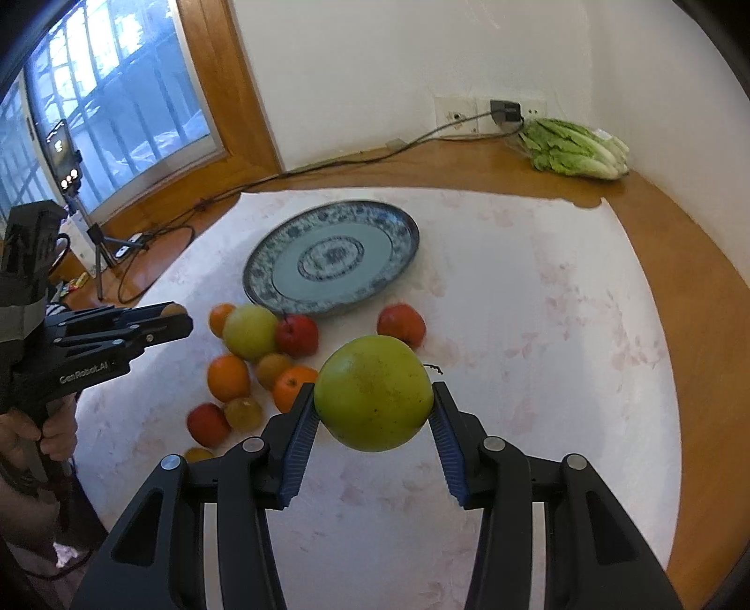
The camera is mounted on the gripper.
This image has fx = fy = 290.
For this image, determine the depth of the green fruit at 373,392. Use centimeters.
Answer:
9.4 centimeters.
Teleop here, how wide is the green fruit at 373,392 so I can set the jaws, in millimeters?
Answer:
42 millimeters.
